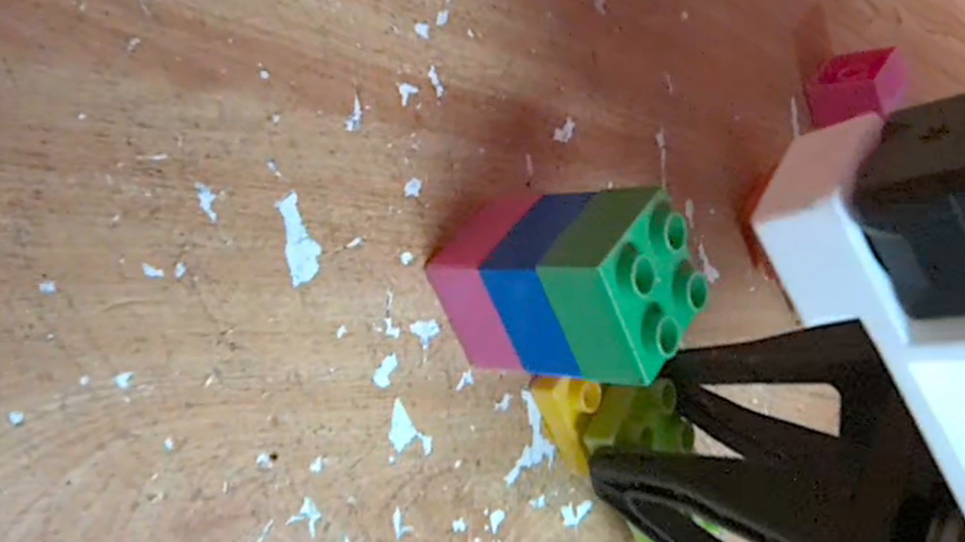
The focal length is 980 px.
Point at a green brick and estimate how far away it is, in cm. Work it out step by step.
Position in the image: (628, 292)
Edge pixels: (591, 200), (661, 365)
Span in the image = sqrt((661 - 591)^2 + (365 - 200)^2) = 179 px
Physical span: about 4.0 cm
Distance = focal length * physical span / span in the image = 980 * 4.0 / 179 = 21.9 cm
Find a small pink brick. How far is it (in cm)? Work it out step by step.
Position in the image: (454, 267)
Edge pixels: (470, 362), (485, 207)
Span in the image = sqrt((485 - 470)^2 + (362 - 207)^2) = 156 px
Physical span: about 3.8 cm
Distance = focal length * physical span / span in the image = 980 * 3.8 / 156 = 23.9 cm
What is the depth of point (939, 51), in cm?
54.1
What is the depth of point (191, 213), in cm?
20.4
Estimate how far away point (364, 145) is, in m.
0.239
